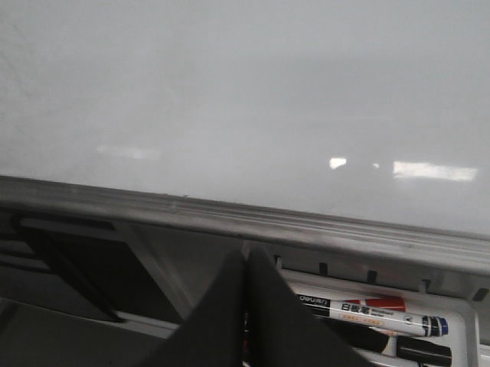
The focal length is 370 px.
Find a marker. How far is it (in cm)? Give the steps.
Pixel: (419, 325)
Edge pixels: (370, 326), (373, 307)
Apparent size = sqrt((373 - 370)^2 + (326 - 307)^2) = 19 px
Actual size: about 1.5 cm
Distance = focal length * actual size / apparent size = 370 * 1.5 / 19 = 29.2 cm
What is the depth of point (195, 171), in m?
0.225
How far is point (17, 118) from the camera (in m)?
0.261
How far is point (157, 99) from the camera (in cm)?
22.7
